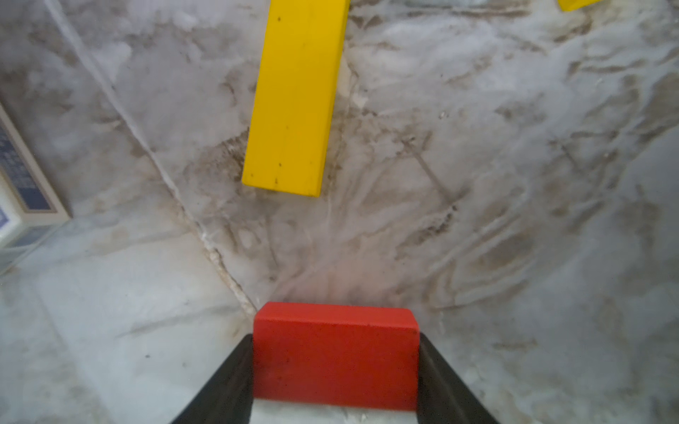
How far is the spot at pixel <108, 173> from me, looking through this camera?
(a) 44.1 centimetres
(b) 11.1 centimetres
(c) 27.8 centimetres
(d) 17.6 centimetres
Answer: (b) 11.1 centimetres
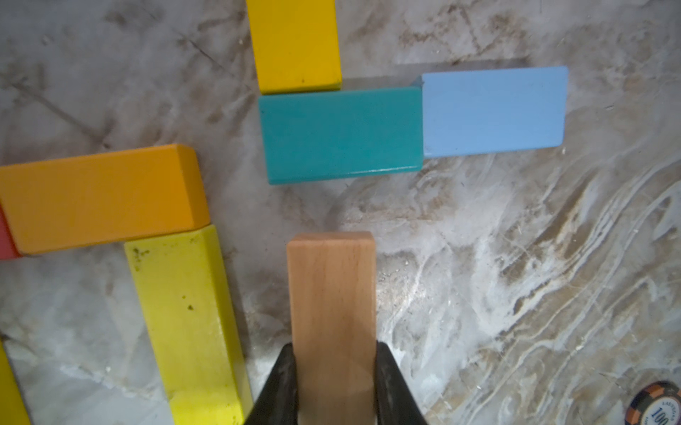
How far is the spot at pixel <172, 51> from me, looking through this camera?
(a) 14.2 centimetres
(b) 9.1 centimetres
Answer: (b) 9.1 centimetres
